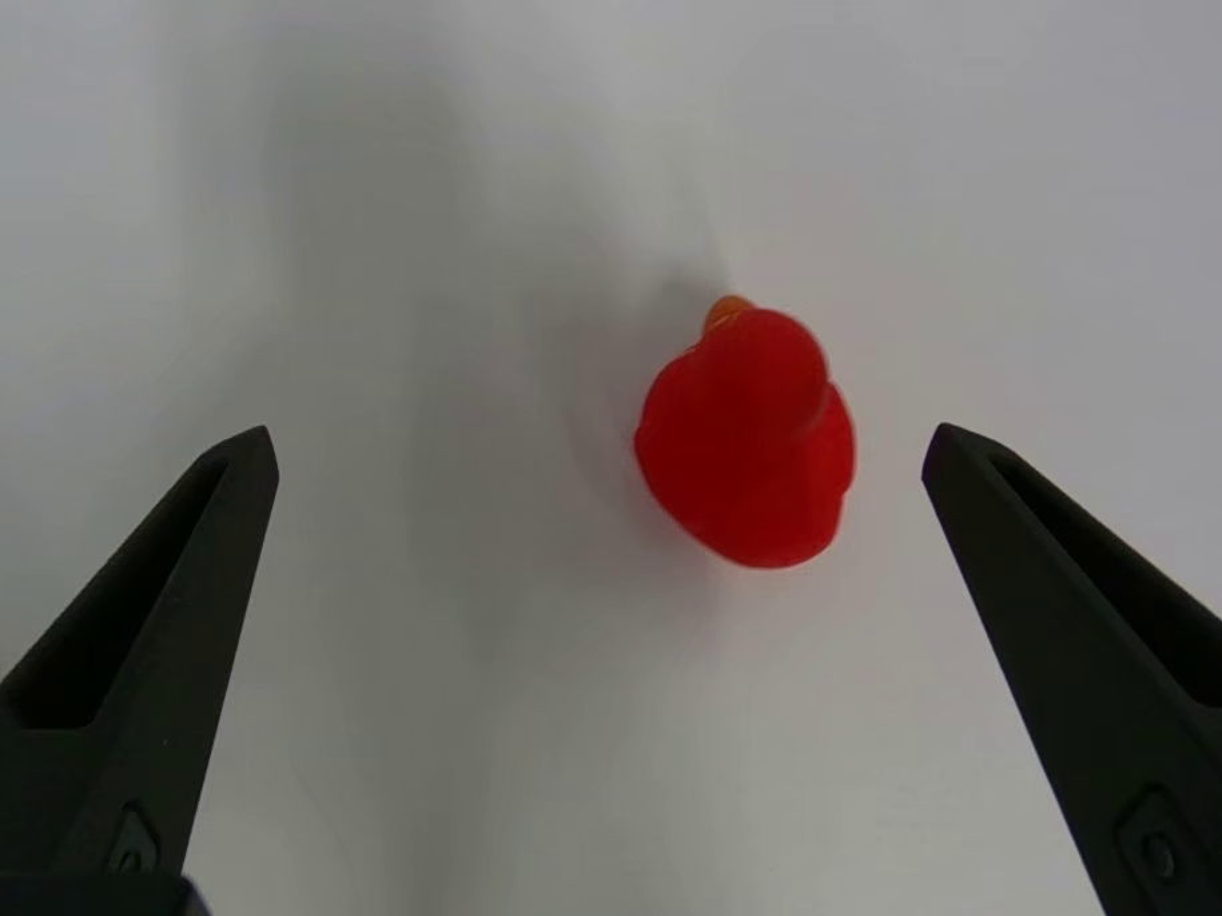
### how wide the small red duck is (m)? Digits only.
0.05

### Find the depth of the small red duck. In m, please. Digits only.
0.16

